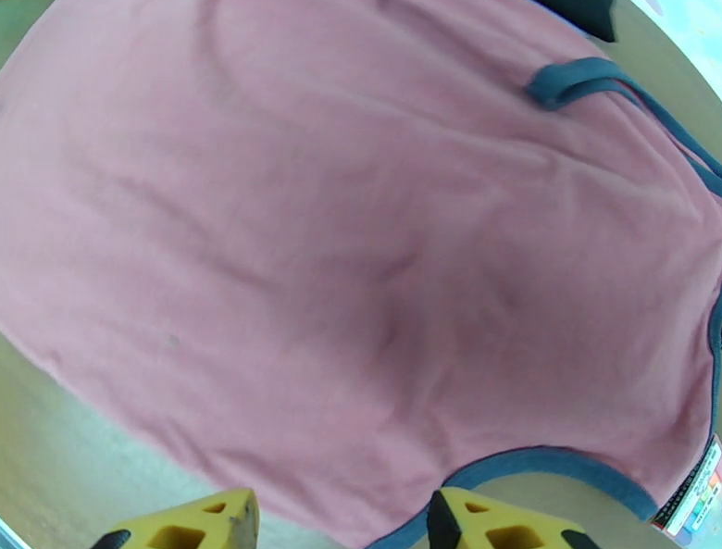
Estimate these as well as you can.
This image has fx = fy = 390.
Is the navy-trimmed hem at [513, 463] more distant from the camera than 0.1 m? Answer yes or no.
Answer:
yes
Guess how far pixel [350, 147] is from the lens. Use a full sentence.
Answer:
Pixel [350, 147] appears at a camera distance of 0.187 m.
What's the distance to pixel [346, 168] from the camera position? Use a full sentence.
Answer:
In camera coordinates, pixel [346, 168] has a depth of 0.186 m.
